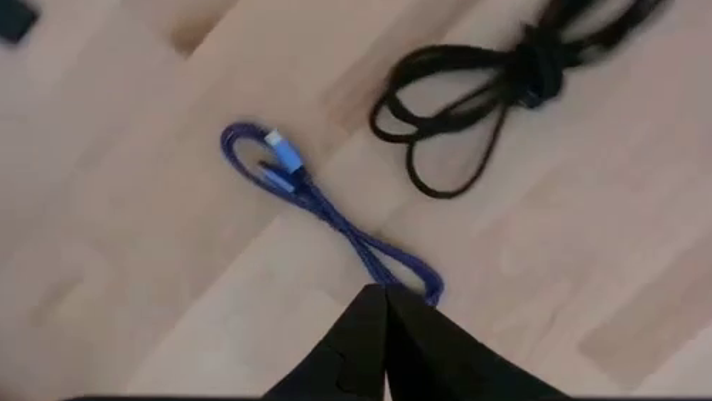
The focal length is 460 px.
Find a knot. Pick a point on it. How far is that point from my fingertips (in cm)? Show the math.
Where the fingertips would meet: at (379, 301), depth ≈ 10.9 cm
Knot: at (537, 66), depth ≈ 22.6 cm
Forward = object depth - fingertip depth = 22.6 - 10.9 = 11.7 cm
Right of the fingertips ≈ 9.0 cm
Down from the fingertips ≈ -9.6 cm
Total distance = sqrt(forward^2 + right^2 + down^2) = sqrt(11.7^2 + 9.0^2 + (-9.6)^2) = 17.6 cm
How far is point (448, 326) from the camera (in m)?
0.08
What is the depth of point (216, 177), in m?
0.26
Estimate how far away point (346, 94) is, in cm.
25.4
